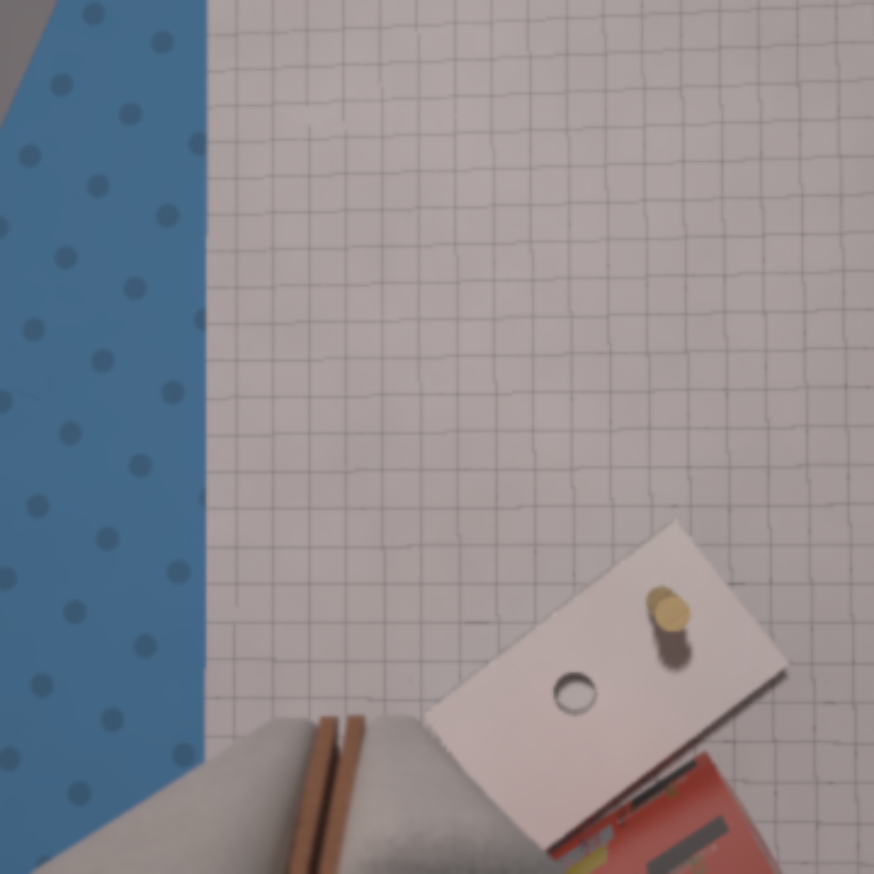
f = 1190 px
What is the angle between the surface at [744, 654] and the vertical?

Around 90 deg.

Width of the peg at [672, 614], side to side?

Around 0.01 m.

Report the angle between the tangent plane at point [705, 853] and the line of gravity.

Around 0 deg.

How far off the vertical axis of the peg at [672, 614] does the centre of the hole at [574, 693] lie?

Around 0.05 m.

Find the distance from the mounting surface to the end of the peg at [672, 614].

Around 0.04 m.

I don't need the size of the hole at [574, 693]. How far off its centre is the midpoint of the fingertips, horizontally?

Around 0.05 m.

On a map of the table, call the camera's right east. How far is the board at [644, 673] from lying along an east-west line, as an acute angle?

Around 38 deg.

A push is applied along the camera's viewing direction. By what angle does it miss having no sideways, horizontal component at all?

Around 7 deg.

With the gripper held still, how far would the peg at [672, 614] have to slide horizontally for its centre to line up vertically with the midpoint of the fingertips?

Around 0.05 m.

